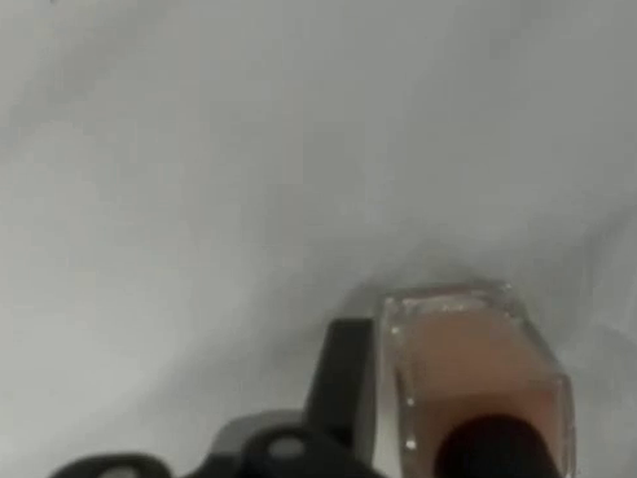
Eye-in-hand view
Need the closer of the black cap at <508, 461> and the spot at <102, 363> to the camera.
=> black cap at <508, 461>
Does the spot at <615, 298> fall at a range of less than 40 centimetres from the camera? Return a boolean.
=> true
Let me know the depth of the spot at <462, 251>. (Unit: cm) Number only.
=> 18.3
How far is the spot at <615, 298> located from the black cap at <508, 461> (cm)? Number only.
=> 7.1
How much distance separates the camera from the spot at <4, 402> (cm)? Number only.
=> 19.1
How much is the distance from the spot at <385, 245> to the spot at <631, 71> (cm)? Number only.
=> 5.7
